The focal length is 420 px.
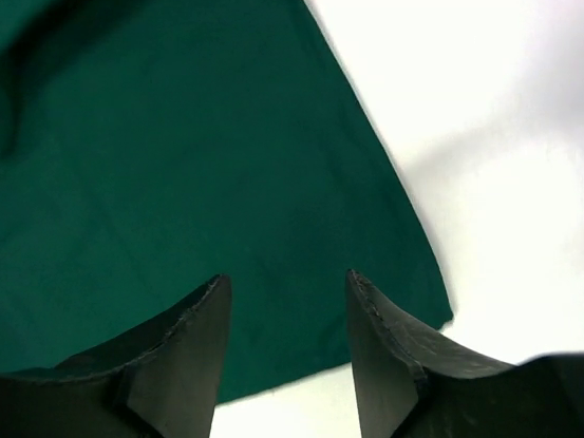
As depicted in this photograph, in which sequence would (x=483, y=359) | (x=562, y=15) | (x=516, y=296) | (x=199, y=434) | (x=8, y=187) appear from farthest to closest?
1. (x=8, y=187)
2. (x=516, y=296)
3. (x=562, y=15)
4. (x=199, y=434)
5. (x=483, y=359)

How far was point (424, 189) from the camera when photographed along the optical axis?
23.2cm

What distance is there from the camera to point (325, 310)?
26.2 centimetres

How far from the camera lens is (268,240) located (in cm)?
26.1

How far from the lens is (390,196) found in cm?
23.5

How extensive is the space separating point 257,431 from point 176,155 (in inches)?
8.05

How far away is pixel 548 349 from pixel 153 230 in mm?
256

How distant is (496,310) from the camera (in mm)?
239

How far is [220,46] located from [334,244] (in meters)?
0.131

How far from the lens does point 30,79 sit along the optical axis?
27.4 centimetres

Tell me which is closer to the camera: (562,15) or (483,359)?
(483,359)

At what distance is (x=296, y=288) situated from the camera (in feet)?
0.865

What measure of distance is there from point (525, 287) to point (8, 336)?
1.247ft

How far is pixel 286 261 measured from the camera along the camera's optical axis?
261mm

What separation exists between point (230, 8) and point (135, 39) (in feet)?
0.204

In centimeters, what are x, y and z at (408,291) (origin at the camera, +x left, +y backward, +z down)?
(-6.9, -24.5, 4.3)

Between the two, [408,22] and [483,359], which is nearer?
[483,359]

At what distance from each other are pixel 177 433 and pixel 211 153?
19.0 cm

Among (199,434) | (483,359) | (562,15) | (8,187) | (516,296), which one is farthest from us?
(8,187)

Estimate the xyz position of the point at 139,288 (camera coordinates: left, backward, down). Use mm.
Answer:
(107, -294, 49)

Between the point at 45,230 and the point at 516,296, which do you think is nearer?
the point at 516,296

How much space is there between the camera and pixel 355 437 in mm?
283

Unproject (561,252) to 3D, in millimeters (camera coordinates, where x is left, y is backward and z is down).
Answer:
(-148, -223, 18)
